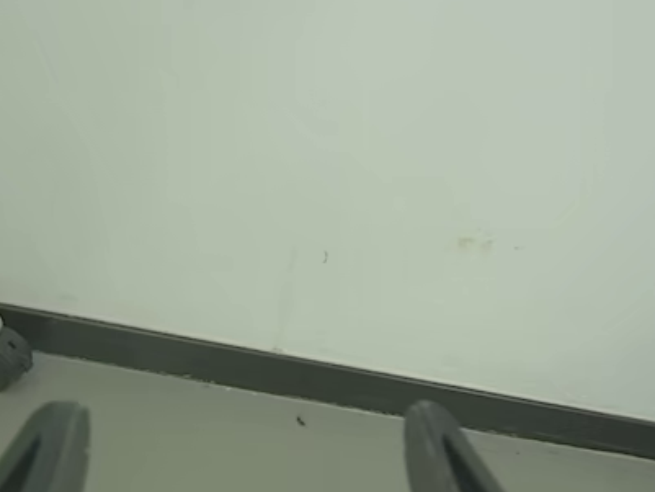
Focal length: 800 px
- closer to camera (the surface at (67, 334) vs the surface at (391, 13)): The surface at (391, 13).
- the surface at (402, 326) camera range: 76 centimetres.
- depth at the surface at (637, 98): 67 centimetres.
